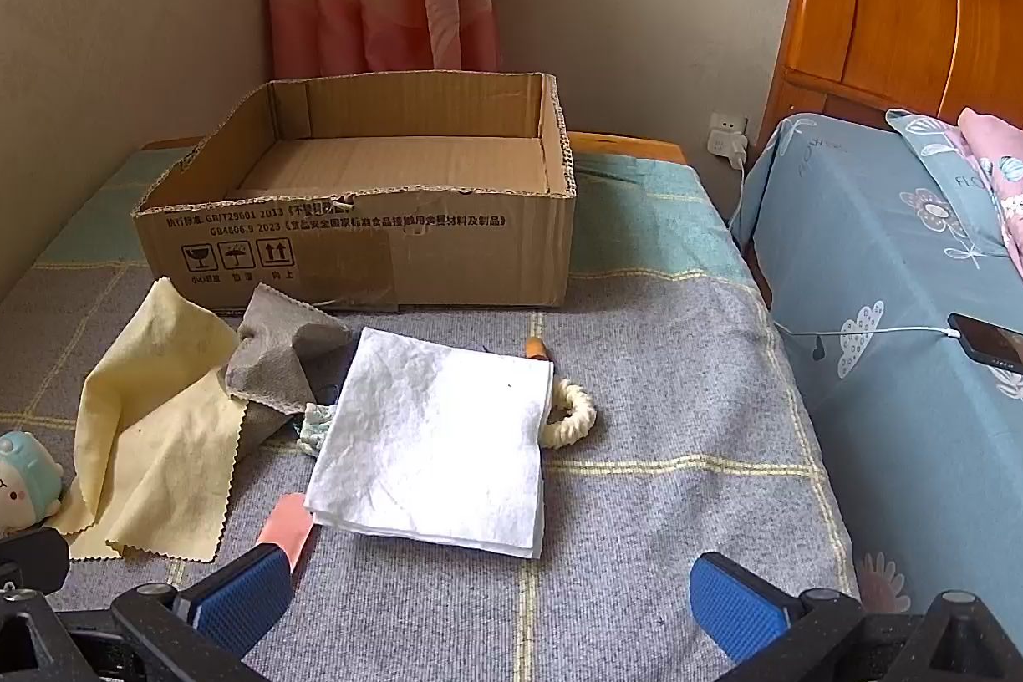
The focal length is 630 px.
Suppose the image is mirrored so that its top and bottom trade places. Is the phone at 998,347 then on the left or right side?
=> right
If the robot turned its wrist camera as little as possible so that the phone at 998,347 just slipped out of view, would it turn right or left?
=> left
